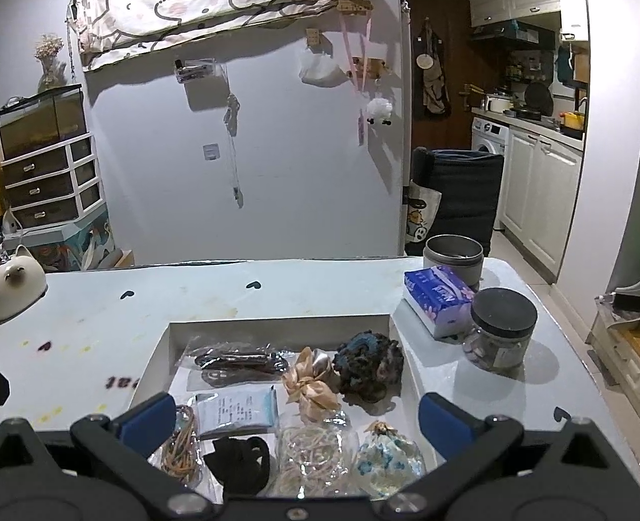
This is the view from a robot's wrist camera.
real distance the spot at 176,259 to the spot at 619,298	1.98 m.
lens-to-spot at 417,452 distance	0.33 m.
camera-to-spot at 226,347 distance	0.51 m.
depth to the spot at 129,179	1.31 m.
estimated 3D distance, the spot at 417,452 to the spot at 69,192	1.31 m.
